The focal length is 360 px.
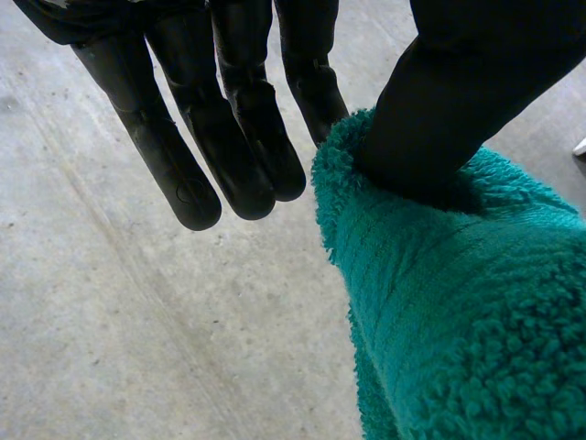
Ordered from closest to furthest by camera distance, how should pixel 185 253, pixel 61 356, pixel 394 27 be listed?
pixel 61 356 → pixel 185 253 → pixel 394 27

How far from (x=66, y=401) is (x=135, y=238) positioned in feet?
1.006

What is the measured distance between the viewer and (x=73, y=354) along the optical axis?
2.042 feet

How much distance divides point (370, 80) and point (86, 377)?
3.617ft

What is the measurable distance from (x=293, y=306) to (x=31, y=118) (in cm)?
68.8

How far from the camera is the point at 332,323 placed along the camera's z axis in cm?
81.6

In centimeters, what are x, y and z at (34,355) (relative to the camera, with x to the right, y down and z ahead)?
(-44.0, 22.4, 60.3)

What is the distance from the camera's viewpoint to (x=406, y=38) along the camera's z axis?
1.299 metres

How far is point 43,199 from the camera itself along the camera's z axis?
0.702 metres

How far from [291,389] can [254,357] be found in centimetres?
10.0

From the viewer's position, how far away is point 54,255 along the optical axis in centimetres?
67.1

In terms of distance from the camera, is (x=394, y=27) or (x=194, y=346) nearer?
(x=194, y=346)

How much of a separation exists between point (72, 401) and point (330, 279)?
1.810ft

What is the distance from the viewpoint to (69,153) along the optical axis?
75.2cm

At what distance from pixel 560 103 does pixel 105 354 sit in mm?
1979

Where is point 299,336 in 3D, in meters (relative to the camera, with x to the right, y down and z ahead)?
(0.013, 0.246, 0.777)

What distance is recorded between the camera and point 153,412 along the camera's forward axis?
63.1cm

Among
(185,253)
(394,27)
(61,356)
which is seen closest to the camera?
(61,356)

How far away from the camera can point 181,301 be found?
721 mm

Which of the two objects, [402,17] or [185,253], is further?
[402,17]

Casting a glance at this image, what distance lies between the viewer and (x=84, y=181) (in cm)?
74.3

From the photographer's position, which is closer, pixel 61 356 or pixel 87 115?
pixel 61 356

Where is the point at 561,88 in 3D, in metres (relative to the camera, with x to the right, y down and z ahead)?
(1.252, -0.630, 1.665)
